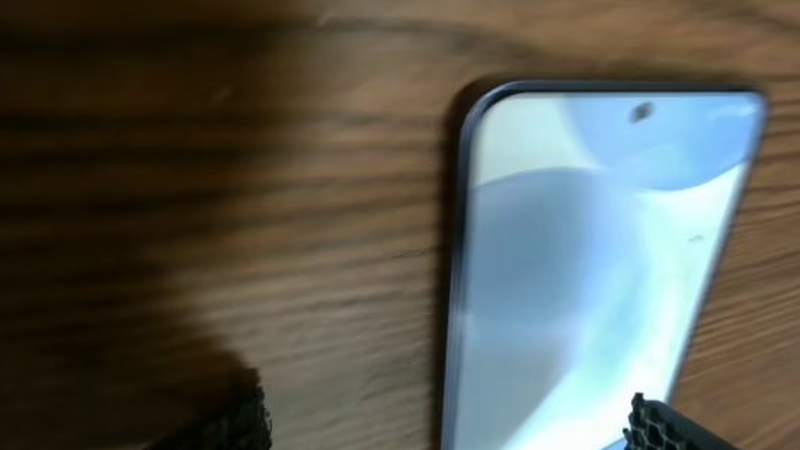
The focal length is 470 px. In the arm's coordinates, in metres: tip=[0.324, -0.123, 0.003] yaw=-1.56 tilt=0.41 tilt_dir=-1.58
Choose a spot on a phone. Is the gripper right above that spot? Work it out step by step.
Phone: pixel (602, 169)
Spot straight below the gripper: (415, 363)
Offset right in the image ≈ 0.038 m
Offset up in the image ≈ 0.045 m
Image right, in the arm's axes = (cos(yaw), sin(yaw)) = (cos(-1.56), sin(-1.56)) = (0.011, -1.000)
Image up, in the arm's axes = (-sin(yaw), cos(yaw)) = (1.000, 0.011)
Move = offset right × image right + offset up × image up = 0.038 × (0.011, -1.000) + 0.045 × (1.000, 0.011) = (0.045, -0.038) m
Target = tip + move = (0.324, -0.123) + (0.045, -0.038) = (0.369, -0.161) m
Length of the move = √(0.045² + (-0.038)²) = 0.059 m
Lined up (within 0.02 m)? 0.059 ≥ 0.02, so no
